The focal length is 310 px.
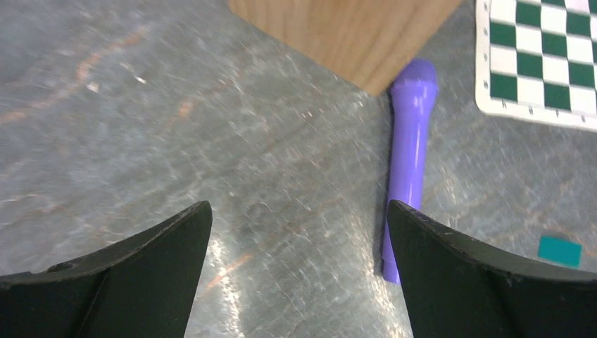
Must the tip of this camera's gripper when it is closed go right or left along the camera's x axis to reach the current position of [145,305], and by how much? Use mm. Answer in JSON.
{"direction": "left", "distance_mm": 42}

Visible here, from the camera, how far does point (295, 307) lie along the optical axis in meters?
0.301

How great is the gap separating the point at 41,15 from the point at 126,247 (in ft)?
1.241

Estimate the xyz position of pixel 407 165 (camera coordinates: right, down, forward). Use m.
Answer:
(0.106, -0.005, 0.310)

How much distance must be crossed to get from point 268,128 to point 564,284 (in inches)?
11.81

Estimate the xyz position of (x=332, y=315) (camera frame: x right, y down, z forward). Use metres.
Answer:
(0.029, 0.145, 0.304)

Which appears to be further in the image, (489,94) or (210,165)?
(489,94)

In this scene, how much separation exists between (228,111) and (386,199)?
0.197m

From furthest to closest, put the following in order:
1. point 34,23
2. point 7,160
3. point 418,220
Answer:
point 34,23 → point 7,160 → point 418,220

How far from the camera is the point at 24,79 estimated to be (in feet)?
1.014

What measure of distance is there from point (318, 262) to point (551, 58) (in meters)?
0.400

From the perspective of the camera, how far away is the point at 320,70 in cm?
35.2

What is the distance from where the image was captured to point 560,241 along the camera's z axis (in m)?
0.347

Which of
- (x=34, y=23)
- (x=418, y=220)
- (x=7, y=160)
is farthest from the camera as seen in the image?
(x=34, y=23)

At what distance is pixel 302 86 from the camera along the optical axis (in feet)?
1.133

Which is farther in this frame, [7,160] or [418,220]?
[7,160]

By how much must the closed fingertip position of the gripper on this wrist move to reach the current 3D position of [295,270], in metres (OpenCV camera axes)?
(-0.006, 0.083, 0.158)

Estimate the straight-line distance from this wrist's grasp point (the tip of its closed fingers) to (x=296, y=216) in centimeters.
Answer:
17.1

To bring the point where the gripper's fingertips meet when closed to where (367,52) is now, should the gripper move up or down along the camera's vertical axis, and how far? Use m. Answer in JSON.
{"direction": "up", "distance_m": 0.132}

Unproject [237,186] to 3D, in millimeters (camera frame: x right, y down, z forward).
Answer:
(-68, 17, 316)

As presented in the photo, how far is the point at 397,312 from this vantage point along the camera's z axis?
312 millimetres

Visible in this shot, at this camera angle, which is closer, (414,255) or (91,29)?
(414,255)

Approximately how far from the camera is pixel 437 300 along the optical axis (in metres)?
0.096

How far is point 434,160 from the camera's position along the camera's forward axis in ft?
1.145

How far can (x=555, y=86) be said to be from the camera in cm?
38.8

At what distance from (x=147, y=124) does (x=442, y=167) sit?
1.071 ft

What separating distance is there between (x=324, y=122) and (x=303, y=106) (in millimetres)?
30
